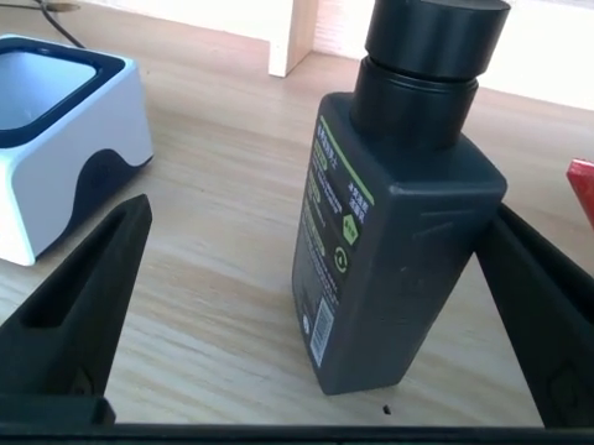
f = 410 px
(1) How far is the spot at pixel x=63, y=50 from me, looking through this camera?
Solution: 225 millimeters.
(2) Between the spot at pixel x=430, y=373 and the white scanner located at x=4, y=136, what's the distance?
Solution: 207 millimeters.
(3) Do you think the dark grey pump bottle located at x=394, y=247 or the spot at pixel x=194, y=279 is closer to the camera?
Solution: The dark grey pump bottle located at x=394, y=247.
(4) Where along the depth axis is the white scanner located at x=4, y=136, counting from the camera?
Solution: 169 millimeters.
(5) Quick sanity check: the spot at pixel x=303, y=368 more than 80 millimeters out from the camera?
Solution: Yes.
